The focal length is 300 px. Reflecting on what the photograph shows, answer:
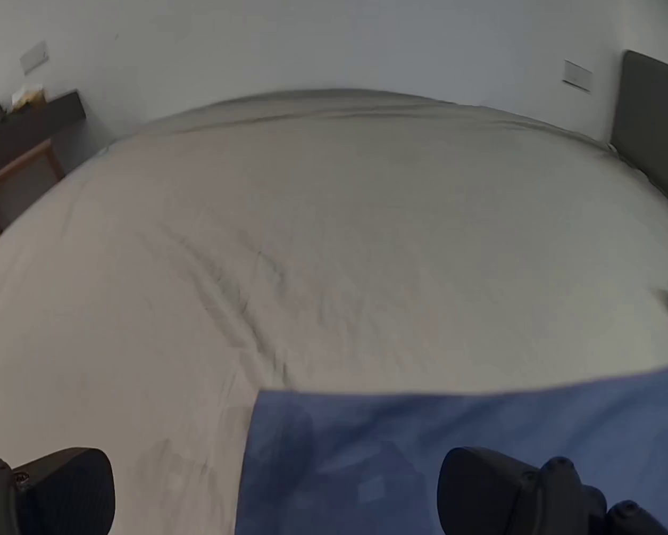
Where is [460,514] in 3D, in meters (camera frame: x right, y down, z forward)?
(0.041, 0.069, 0.064)

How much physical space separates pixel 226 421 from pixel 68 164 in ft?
5.034

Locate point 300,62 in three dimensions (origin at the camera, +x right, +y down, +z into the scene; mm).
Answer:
(-81, -702, 888)

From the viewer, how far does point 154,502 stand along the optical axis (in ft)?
0.357

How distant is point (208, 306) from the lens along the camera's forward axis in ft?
0.736

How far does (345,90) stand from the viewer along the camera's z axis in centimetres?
93.9

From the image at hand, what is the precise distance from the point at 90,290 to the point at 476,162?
23.43 inches

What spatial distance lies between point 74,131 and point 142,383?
138.9 centimetres

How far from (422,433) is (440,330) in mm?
80

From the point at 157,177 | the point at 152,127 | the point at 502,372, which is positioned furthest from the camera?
the point at 152,127

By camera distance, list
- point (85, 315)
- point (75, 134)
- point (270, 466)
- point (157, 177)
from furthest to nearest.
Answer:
point (75, 134) → point (157, 177) → point (85, 315) → point (270, 466)

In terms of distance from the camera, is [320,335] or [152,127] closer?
[320,335]

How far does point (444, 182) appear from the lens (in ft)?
1.343

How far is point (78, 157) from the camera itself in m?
0.979

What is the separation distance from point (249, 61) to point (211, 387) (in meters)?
1.072

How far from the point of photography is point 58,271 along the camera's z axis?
0.862ft

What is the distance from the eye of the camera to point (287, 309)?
0.224 metres

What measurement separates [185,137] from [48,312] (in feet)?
1.887

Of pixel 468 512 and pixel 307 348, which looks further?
pixel 307 348

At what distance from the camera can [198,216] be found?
1.096 feet

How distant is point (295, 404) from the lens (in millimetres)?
165

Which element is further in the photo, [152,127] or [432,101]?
[432,101]

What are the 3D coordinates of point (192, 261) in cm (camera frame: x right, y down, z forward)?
(-13.4, -0.8, 26.9)
